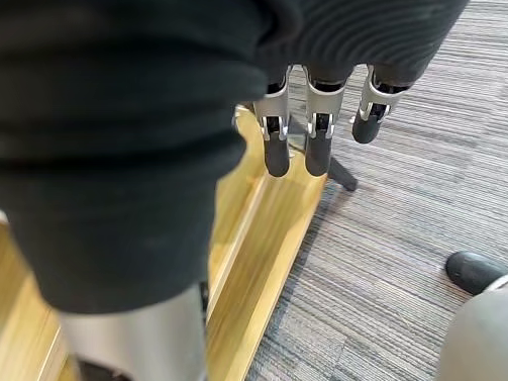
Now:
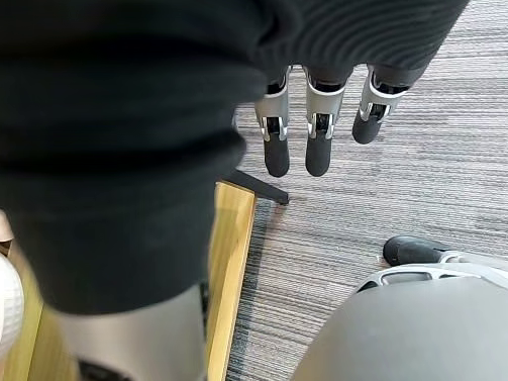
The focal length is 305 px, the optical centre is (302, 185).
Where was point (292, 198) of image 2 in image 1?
[360, 187]
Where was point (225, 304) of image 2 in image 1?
[275, 273]
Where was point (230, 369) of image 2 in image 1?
[265, 334]
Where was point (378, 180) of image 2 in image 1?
[458, 188]
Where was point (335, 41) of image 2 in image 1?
on the gripper
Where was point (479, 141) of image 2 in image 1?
out of view
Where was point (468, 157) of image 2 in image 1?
out of view
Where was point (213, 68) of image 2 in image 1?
on the gripper
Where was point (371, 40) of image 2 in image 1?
on the gripper
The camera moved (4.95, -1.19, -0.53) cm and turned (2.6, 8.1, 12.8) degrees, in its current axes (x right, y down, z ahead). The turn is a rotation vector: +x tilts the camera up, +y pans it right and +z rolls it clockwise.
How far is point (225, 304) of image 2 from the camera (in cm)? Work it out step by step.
In image 1: (275, 273)
Lens distortion: small
Without the rotation = (275, 273) rotated by (-2.6, -8.1, -12.8) degrees = (253, 299)
Disparity in x = 253 - 225 = 28 px
Pixels from centre = 253 - 302 = -49 px
Depth = (focal length × move right - pixels from centre × move ahead) / disparity = (305 × 4.95 - (-49) × (-0.53)) / 28 = (1509.75 - 25.97) / 28 = 1483.78 / 28 = 53.0 cm
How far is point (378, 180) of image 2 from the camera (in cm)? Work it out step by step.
In image 1: (458, 188)
Lens distortion: small
Without the rotation = (458, 188) rotated by (-2.6, -8.1, -12.8) degrees = (406, 173)
Disparity in x = 406 - 378 = 28 px
Pixels from centre = 406 - 302 = 104 px
Depth = (focal length × move right - pixels from centre × move ahead) / disparity = (305 × 4.95 - 104 × (-0.53)) / 28 = (1509.75 - (-55.12)) / 28 = 1564.87 / 28 = 55.9 cm
